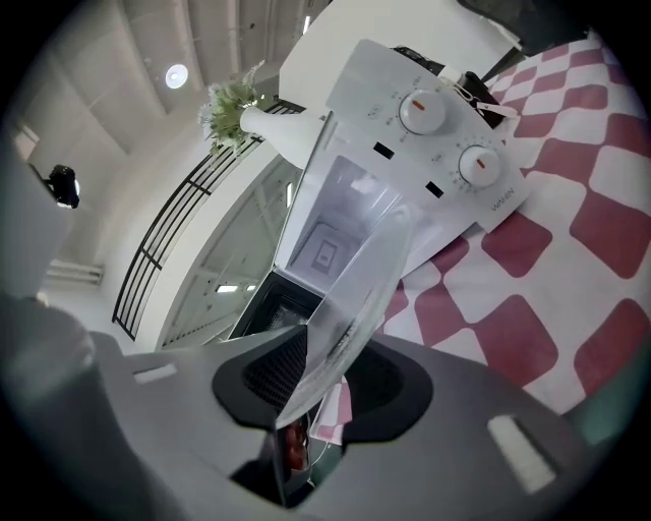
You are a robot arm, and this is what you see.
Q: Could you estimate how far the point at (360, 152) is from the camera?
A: 0.16 m
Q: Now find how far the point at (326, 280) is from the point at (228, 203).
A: 2.50 m
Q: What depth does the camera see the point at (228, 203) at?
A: 2.16 m
